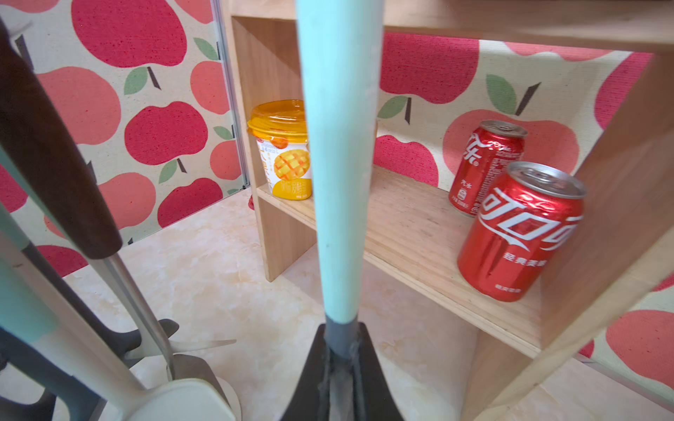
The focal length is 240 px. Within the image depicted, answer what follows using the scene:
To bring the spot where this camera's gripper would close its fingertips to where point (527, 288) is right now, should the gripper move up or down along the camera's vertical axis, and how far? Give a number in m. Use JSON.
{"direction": "down", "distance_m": 0.025}

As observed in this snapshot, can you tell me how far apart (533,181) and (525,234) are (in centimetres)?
4.1

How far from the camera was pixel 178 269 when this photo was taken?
499mm

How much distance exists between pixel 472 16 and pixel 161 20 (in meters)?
0.642

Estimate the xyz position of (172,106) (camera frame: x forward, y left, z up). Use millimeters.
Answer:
(577, 408, 220)

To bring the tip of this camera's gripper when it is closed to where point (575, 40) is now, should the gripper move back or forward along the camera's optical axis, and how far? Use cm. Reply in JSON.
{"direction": "forward", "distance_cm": 3.2}

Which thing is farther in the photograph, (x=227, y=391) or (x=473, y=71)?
(x=473, y=71)

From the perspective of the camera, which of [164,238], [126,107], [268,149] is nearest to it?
[268,149]

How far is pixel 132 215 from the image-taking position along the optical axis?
58.7 cm

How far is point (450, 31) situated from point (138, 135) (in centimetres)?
65.9

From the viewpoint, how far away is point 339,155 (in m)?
0.043

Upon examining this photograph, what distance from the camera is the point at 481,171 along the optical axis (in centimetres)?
30.8

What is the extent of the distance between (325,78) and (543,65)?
44.8 cm

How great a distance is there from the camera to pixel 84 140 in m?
0.471

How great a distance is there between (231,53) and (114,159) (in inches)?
17.66

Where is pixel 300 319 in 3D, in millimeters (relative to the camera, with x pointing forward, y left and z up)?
(431, 70, -199)

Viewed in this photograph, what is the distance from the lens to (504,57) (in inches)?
13.91

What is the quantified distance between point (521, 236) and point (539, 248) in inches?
0.64

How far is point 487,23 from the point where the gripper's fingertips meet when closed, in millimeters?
183

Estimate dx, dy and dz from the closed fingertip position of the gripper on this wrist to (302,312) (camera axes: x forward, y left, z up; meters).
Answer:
(0.348, 0.070, -0.141)

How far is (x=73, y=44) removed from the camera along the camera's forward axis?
0.418 meters

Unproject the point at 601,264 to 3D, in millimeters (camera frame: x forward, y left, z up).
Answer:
(174, -194, -43)

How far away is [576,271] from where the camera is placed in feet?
0.658

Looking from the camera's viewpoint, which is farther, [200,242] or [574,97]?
[200,242]

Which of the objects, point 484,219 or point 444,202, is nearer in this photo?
point 484,219

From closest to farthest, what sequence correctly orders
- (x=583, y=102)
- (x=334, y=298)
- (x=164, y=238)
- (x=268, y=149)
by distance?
1. (x=334, y=298)
2. (x=268, y=149)
3. (x=583, y=102)
4. (x=164, y=238)

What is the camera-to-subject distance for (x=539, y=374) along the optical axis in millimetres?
211
